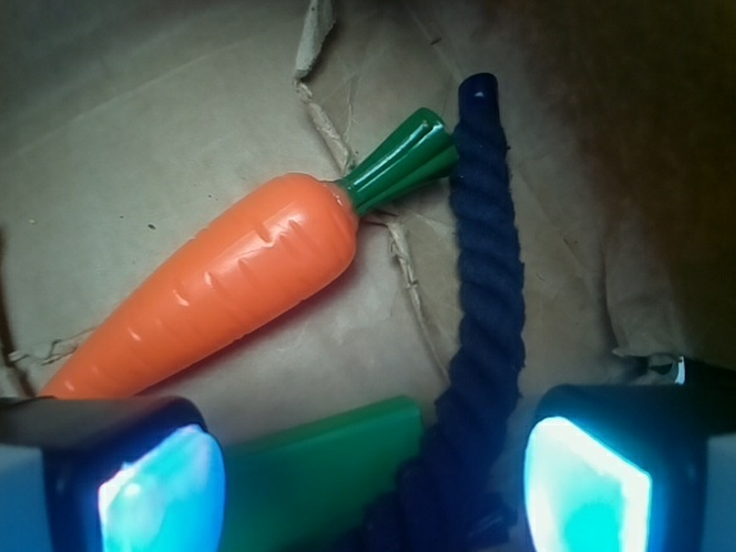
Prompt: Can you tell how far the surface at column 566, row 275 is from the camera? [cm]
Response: 13cm

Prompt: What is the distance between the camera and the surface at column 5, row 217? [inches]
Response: 4in

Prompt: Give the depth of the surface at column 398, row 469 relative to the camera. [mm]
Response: 99mm

